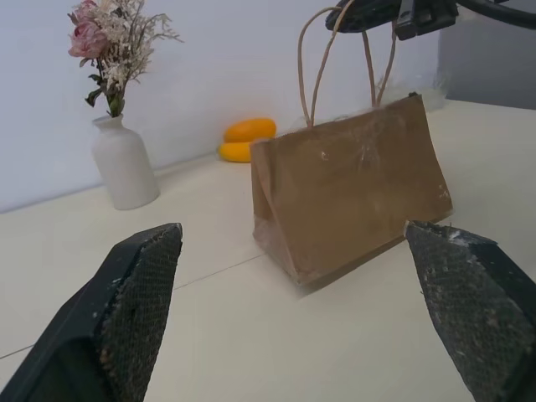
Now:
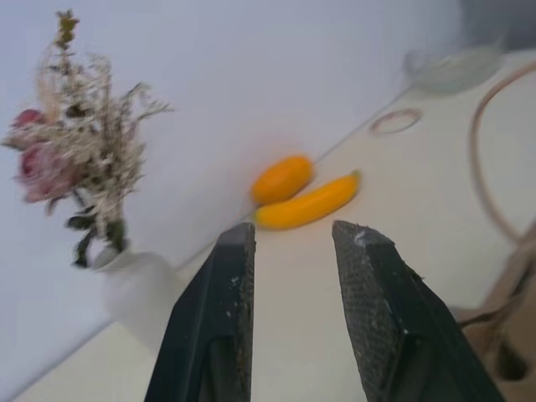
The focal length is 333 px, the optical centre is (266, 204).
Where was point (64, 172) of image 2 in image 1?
[98, 42]
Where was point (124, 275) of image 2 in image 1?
[111, 134]
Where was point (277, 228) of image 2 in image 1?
[232, 159]
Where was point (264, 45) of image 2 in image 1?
[267, 27]
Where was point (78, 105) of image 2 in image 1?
[121, 7]
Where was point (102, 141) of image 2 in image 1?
[127, 35]
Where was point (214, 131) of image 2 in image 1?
[211, 76]
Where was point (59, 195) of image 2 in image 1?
[91, 57]
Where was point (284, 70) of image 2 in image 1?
[278, 51]
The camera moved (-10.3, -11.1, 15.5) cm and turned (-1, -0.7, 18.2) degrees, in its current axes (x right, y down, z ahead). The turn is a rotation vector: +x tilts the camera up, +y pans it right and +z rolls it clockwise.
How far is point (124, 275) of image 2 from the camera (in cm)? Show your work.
Match in image 1: (111, 134)
Lens distortion: small
With the camera's turn undone = (111, 134) rotated by (1, 0.7, -18.2) degrees = (101, 180)
Disparity in y = 180 - 275 = -95 px
Pixels from centre = 180 - 204 = -24 px
Depth = (focal length * move down - pixels from centre * move ahead) / disparity = (333 * (-11.1) - (-24) * 15.5) / (-95) = (-3696.3 - (-372)) / (-95) = -3324.3 / (-95) = 35.0 cm
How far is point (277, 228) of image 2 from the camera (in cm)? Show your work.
Match in image 1: (232, 159)
Lens distortion: small
With the camera's turn undone = (232, 159) rotated by (1, 0.7, -18.2) degrees = (223, 165)
Disparity in y = 165 - 228 = -63 px
Pixels from centre = 165 - 204 = -39 px
Depth = (focal length * move down - pixels from centre * move ahead) / disparity = (333 * (-11.1) - (-39) * 15.5) / (-63) = (-3696.3 - (-604.5)) / (-63) = -3091.8 / (-63) = 49.1 cm
